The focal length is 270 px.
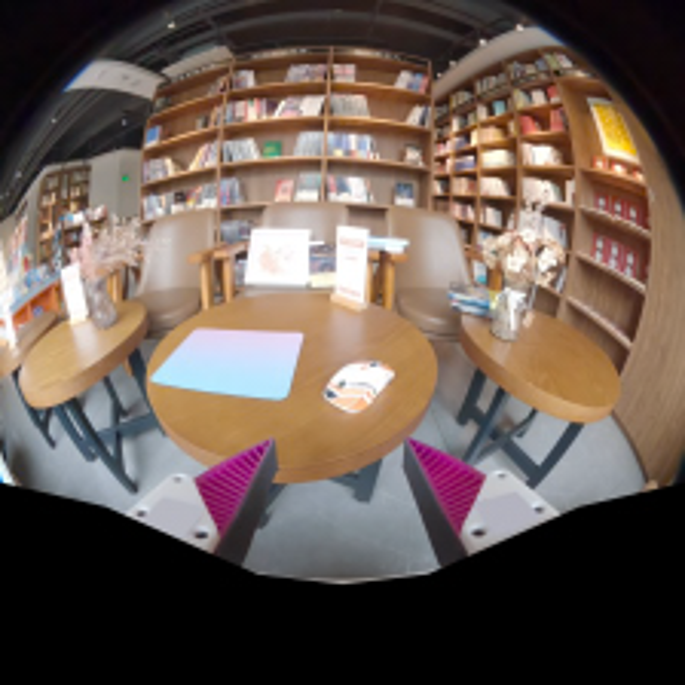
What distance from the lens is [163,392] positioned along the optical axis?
0.367 m

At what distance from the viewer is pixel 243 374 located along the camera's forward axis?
430 millimetres

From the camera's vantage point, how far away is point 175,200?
1.744 m

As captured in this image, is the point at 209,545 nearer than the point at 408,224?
Yes

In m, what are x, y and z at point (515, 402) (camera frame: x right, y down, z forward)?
(0.872, 0.306, 1.123)

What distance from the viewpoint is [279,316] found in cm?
64.4

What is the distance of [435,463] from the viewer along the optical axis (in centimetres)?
11.8

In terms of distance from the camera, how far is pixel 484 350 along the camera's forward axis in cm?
55.0

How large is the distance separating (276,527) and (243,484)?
71.2 centimetres

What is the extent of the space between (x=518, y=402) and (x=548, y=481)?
1.685 ft

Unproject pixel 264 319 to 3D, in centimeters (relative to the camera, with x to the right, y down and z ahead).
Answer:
(-18.8, -5.3, 62.3)

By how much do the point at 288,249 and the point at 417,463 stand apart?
119.5 centimetres

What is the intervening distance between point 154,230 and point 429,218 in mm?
1505

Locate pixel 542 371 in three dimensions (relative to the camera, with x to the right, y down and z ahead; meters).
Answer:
(0.452, 0.068, 0.476)

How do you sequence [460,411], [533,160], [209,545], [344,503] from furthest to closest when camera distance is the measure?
[533,160], [460,411], [344,503], [209,545]

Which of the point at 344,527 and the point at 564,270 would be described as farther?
the point at 564,270

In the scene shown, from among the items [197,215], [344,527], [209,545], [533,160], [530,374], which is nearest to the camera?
[209,545]

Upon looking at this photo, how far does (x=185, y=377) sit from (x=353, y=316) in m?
0.417

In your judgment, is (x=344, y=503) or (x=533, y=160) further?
(x=533, y=160)

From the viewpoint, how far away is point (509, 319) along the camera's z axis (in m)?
0.571

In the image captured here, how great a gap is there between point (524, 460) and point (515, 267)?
704 mm

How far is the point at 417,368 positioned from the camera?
1.568ft

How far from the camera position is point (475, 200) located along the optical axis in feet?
8.879
